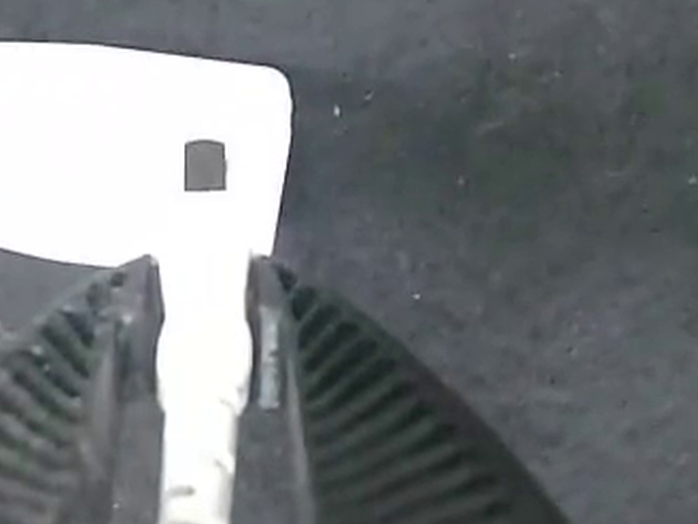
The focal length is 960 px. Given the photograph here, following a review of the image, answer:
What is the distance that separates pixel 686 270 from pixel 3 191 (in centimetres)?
11.2

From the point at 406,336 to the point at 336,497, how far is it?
85 millimetres

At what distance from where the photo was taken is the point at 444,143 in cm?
15.3

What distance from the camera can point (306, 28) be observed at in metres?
0.141

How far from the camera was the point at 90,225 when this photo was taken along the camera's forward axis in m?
0.141

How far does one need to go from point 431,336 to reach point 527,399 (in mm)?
23

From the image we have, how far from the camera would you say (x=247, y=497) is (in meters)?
0.199

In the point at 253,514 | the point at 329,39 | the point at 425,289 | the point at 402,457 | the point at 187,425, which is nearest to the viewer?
the point at 402,457

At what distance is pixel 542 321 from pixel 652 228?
0.082 feet

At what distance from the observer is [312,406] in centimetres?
10.4

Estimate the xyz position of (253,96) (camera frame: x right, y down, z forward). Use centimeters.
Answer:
(-1.4, -2.4, 13.5)

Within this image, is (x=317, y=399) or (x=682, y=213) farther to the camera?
(x=682, y=213)

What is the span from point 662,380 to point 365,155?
0.231 ft

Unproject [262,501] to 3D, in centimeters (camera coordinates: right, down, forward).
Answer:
(-1.8, 4.8, 20.0)

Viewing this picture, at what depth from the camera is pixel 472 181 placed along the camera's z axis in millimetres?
157

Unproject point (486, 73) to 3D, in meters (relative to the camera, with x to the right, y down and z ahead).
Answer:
(0.021, -0.029, 0.146)

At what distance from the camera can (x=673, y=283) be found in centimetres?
17.0

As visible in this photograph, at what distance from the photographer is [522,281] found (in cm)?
16.9

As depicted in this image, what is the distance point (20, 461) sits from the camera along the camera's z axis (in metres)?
0.092

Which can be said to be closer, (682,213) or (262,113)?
(262,113)

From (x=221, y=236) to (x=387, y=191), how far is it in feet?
0.119

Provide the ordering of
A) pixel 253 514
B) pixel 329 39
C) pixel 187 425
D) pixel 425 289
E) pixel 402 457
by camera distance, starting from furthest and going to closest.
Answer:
pixel 253 514, pixel 425 289, pixel 329 39, pixel 187 425, pixel 402 457

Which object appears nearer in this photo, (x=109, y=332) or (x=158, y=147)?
(x=109, y=332)
